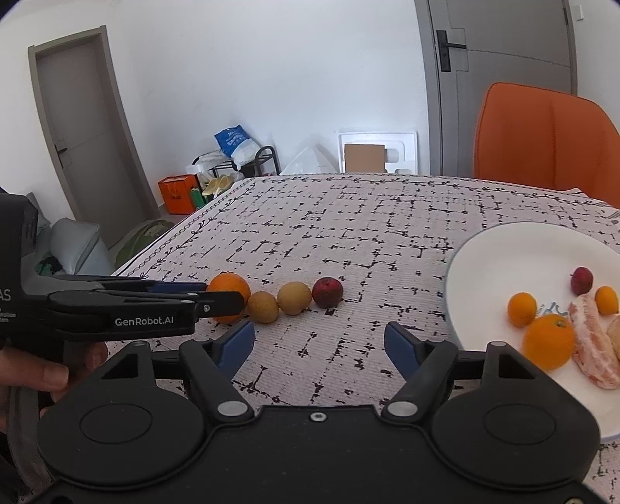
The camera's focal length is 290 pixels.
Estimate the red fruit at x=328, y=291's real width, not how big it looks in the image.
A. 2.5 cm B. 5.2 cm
A. 2.5 cm

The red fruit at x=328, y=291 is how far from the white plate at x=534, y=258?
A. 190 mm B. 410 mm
A. 190 mm

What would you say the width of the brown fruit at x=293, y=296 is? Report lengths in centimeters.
2.7 cm

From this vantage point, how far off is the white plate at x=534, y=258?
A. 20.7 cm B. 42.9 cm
A. 20.7 cm

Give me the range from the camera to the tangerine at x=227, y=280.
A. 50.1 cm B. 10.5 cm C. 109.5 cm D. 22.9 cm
D. 22.9 cm

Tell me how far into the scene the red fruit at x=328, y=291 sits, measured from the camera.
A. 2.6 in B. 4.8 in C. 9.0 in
C. 9.0 in

